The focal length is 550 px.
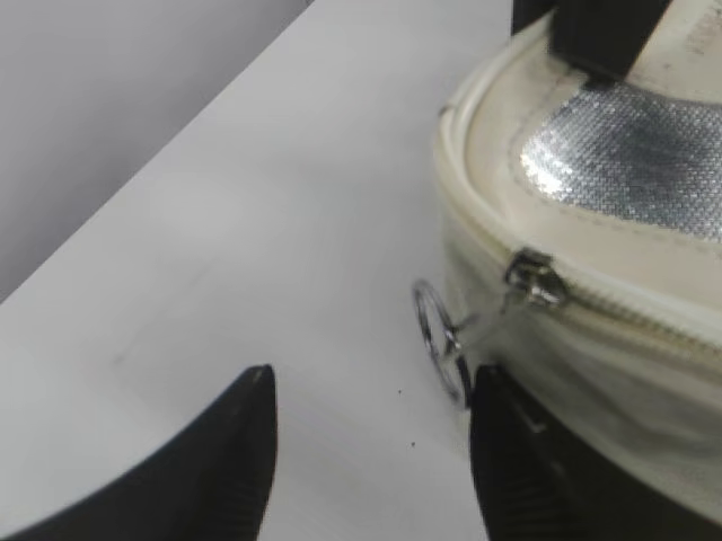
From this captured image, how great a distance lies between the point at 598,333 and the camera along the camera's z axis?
0.093 meters

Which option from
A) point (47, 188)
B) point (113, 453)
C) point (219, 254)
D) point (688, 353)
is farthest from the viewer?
point (47, 188)

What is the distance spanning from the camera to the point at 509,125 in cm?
11.8

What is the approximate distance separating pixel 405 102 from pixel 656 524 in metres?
0.312

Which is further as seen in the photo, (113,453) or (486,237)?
(113,453)

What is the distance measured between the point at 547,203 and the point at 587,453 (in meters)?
0.047

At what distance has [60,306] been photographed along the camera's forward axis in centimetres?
30.1

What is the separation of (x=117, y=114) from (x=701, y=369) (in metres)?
0.394

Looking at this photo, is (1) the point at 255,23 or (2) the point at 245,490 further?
(1) the point at 255,23

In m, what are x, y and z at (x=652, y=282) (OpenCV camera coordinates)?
(0.049, 0.005, 0.093)

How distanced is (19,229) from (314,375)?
0.228m

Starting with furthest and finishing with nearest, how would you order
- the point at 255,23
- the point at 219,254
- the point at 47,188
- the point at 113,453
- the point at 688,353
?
the point at 255,23
the point at 47,188
the point at 219,254
the point at 113,453
the point at 688,353

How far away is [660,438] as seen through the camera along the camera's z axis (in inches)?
4.04

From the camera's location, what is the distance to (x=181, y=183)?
345 mm

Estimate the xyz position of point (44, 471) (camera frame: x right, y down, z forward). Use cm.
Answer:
(-13.8, 9.6, 24.4)

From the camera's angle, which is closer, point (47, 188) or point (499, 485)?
point (499, 485)

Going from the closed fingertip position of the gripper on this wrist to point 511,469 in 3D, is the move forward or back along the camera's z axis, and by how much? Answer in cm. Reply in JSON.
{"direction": "back", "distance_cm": 2.8}

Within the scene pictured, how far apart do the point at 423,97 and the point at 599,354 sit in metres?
0.279

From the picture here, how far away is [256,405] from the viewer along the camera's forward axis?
0.099 m

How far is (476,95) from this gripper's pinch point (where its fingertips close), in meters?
0.073

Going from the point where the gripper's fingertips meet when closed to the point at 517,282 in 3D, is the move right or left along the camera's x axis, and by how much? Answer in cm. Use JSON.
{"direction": "right", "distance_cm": 2.5}

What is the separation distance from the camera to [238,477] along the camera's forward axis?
3.54 inches

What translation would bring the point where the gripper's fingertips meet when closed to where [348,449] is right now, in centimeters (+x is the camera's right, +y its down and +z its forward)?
(-0.8, 4.4, 10.5)

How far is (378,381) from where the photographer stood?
0.240 meters

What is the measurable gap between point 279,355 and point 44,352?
126mm

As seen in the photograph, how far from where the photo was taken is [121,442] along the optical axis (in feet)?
0.806

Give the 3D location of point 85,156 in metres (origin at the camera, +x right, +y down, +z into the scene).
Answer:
(-0.186, -0.065, 0.378)
